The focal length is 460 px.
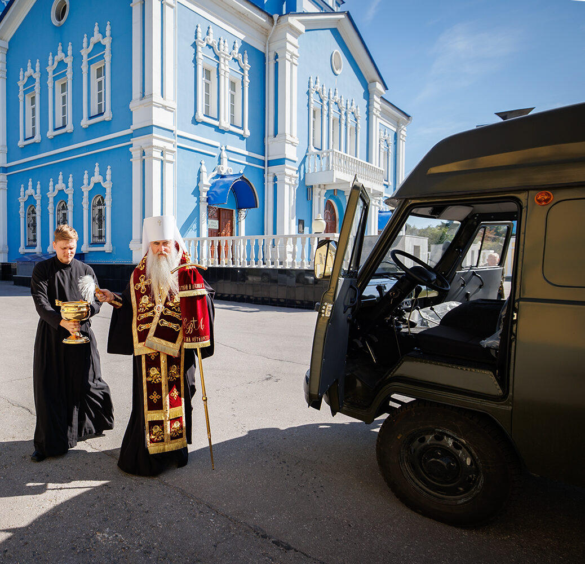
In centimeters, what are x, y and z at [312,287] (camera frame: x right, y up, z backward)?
(50, -15, -1149)

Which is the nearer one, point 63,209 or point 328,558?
point 328,558

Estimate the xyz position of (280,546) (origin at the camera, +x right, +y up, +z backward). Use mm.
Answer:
(-61, -1404, -2441)

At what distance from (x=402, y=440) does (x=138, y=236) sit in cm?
1323

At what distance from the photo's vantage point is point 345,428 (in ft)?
13.4

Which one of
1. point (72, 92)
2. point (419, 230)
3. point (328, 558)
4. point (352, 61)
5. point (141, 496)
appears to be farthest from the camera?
point (352, 61)

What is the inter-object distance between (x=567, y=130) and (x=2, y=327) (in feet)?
30.8

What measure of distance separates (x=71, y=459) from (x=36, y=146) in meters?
19.5

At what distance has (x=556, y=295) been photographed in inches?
89.7

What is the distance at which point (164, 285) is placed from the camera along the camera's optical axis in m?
3.25

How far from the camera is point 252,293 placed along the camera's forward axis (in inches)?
497

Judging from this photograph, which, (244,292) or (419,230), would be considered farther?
(244,292)

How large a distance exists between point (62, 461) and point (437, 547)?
2.65m

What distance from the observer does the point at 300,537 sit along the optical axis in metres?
2.52

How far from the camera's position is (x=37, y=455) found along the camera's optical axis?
3377 mm

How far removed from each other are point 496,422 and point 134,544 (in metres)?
2.05

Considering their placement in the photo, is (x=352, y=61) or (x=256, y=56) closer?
(x=256, y=56)

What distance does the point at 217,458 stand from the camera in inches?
137

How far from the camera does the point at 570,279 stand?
2.25 m

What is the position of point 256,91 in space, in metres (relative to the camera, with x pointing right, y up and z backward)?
(-1.37, 7.31, -17.59)

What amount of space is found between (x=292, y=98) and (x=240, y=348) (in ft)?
44.3

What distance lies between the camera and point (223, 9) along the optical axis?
52.3 ft

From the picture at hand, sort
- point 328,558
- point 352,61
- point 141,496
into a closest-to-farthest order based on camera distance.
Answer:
point 328,558 < point 141,496 < point 352,61
